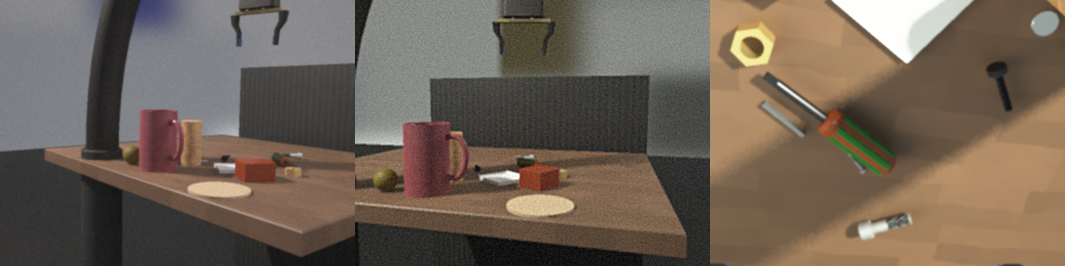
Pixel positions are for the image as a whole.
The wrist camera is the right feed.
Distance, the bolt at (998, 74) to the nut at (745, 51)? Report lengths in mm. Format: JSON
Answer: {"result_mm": 177}
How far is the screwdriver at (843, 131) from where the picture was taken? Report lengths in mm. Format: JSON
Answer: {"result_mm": 360}
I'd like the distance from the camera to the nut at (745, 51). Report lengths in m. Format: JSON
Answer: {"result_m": 0.334}
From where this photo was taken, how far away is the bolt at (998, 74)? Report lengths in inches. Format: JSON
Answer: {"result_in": 13.8}
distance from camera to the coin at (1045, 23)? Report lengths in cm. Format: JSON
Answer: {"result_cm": 34.5}
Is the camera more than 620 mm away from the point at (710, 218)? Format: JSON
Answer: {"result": false}
